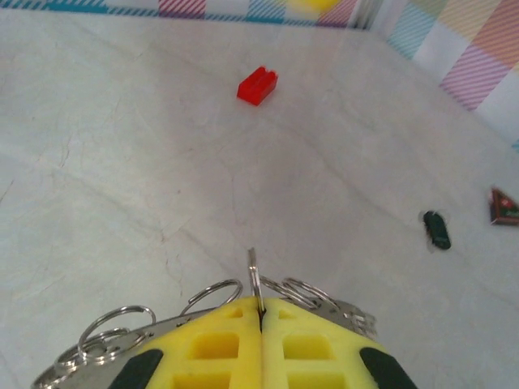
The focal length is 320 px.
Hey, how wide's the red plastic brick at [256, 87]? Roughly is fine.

approximately 34 mm

